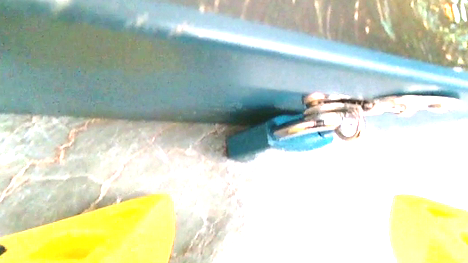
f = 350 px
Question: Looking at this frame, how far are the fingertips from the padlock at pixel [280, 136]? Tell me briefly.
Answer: The padlock at pixel [280, 136] lies roughly 0.020 m from the fingertips.

